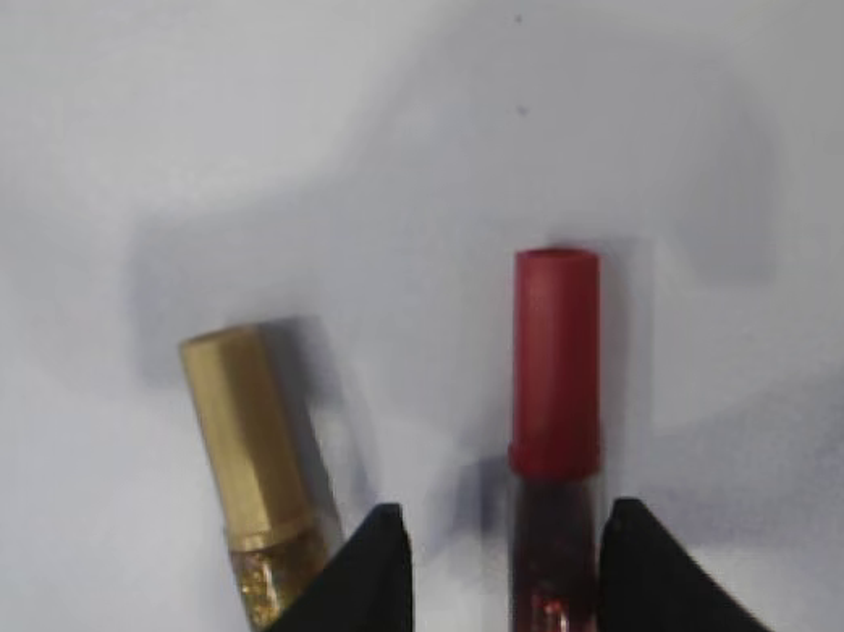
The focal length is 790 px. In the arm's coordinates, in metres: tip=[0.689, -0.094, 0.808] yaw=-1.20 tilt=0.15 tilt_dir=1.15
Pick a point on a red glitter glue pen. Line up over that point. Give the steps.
Red glitter glue pen: at (553, 487)
Going straight down, the gripper lands at: (500, 524)
Error right in the picture ≈ 0.008 m
Error up in the picture ≈ 0.010 m
Picture right, in the arm's axes = (cos(yaw), sin(yaw)) = (cos(-1.20), sin(-1.20)) = (0.362, -0.932)
Picture up, in the arm's axes = (-sin(yaw), cos(yaw)) = (0.932, 0.362)
Move = error right × picture right + error up × picture up = 0.008 × (0.362, -0.932) + 0.010 × (0.932, 0.362) = (0.012, -0.004) m
Goal = tip + move = (0.689, -0.094) + (0.012, -0.004) = (0.701, -0.098) m
Length of the move = √(0.012² + (-0.004)²) = 0.013 m
Lined up to begin with (within 0.02 m)? 0.013 < 0.02, so yes
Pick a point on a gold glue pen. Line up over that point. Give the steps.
Gold glue pen: at (259, 469)
Going straight down, the gripper lands at: (500, 524)
Error right in the picture ≈ -0.036 m
Error up in the picture ≈ 0.009 m
Picture right, in the arm's axes = (cos(yaw), sin(yaw)) = (cos(-1.20), sin(-1.20)) = (0.362, -0.932)
Picture up, in the arm's axes = (-sin(yaw), cos(yaw)) = (0.932, 0.362)
Move = error right × picture right + error up × picture up = -0.036 × (0.362, -0.932) + 0.009 × (0.932, 0.362) = (-0.005, 0.037) m
Goal = tip + move = (0.689, -0.094) + (-0.005, 0.037) = (0.684, -0.057) m
Length of the move = √((-0.005)² + 0.037²) = 0.037 m
Lined up to begin with (within 0.02 m)? 0.037 ≥ 0.02, so no
